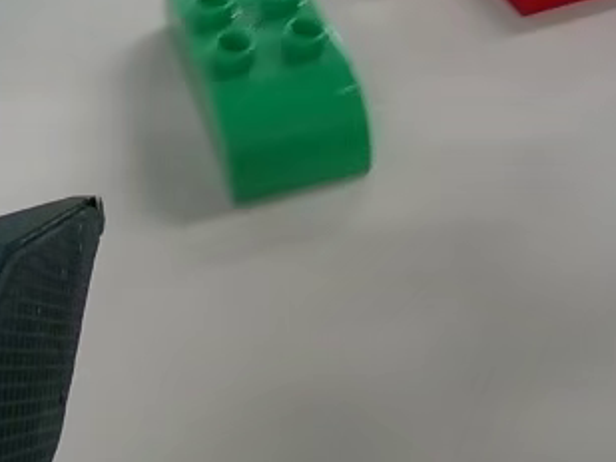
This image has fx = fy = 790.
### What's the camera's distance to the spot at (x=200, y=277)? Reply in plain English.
The depth of the spot at (x=200, y=277) is 0.142 metres.

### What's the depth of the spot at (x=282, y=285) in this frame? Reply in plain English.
From where the picture was taken, the spot at (x=282, y=285) is about 0.141 metres away.

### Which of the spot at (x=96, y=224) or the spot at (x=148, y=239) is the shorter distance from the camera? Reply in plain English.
When the spot at (x=96, y=224) and the spot at (x=148, y=239) are compared by distance to the camera, the closer is the spot at (x=96, y=224).

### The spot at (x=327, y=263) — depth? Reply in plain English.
The camera sees the spot at (x=327, y=263) at a depth of 0.144 metres.

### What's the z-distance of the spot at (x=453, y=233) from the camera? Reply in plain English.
Looking through the camera, the spot at (x=453, y=233) is about 0.149 metres away.

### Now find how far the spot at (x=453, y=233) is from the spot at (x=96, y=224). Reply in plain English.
The 3D distance between the spot at (x=96, y=224) and the spot at (x=453, y=233) comes to 0.072 metres.

